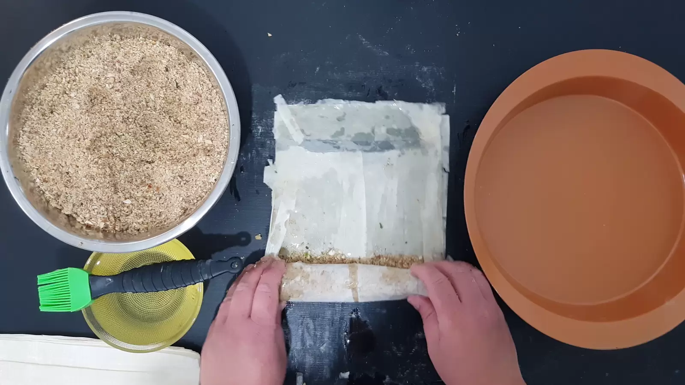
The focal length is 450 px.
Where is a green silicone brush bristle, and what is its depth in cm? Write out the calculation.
Pixel: (64, 290)
Endpoints: (38, 294), (90, 286)
Apparent span = √((90 − 38)² + (294 − 286)²) = 53 px
True span ≈ 4.6 cm
Depth = focal length × true span ÷ apparent span = 450 × 4.6 ÷ 53 = 39.1 cm
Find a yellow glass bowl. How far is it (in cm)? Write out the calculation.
Pixel: (142, 307)
Endpoints: (84, 317), (202, 287)
Apparent span = √((202 − 84)² + (317 − 287)²) = 122 px
True span ≈ 12.1 cm
Depth = focal length × true span ÷ apparent span = 450 × 12.1 ÷ 122 = 44.6 cm
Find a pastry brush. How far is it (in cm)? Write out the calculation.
Pixel: (125, 281)
Endpoints: (39, 294), (242, 264)
Apparent span = √((242 − 39)² + (294 − 264)²) = 205 px
True span ≈ 18.3 cm
Depth = focal length × true span ÷ apparent span = 450 × 18.3 ÷ 205 = 40.2 cm
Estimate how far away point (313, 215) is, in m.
0.47
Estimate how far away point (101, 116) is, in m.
0.42
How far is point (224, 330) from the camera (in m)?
0.44
